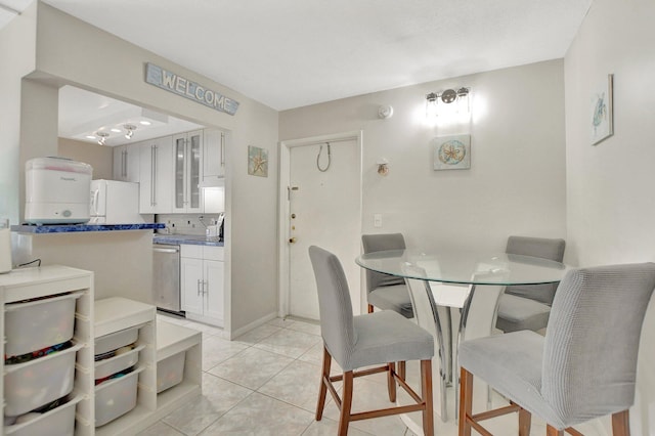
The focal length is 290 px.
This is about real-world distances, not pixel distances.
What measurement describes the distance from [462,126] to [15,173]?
3.12 meters

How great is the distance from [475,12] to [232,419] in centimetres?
282

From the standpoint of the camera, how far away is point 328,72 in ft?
8.29

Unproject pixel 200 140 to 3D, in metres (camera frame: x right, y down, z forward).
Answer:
(-1.65, -1.00, 3.80)

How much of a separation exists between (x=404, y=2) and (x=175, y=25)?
4.72 ft

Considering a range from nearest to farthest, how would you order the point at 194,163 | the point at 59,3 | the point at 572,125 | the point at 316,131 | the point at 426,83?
the point at 59,3
the point at 572,125
the point at 426,83
the point at 316,131
the point at 194,163

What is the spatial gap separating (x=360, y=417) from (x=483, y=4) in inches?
91.1

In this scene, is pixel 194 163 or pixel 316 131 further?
pixel 194 163

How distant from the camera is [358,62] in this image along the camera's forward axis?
93.3 inches

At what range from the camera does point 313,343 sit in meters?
2.76

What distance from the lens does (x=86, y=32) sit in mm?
1821

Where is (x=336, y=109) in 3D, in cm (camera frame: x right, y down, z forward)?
(9, -116, 313)

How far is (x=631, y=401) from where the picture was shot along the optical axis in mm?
976

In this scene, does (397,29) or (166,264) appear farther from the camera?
(166,264)

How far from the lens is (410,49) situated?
2.17m

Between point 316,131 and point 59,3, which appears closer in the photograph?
point 59,3

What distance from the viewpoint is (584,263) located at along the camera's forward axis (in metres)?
1.89

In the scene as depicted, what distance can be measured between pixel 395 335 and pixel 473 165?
5.79ft

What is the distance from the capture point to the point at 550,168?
2.29m

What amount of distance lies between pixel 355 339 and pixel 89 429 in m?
1.34

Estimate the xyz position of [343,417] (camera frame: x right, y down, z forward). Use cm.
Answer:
(7, 93, 137)

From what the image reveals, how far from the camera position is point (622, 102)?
4.31 feet

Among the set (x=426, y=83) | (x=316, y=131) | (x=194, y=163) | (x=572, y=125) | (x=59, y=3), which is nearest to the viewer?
(x=59, y=3)
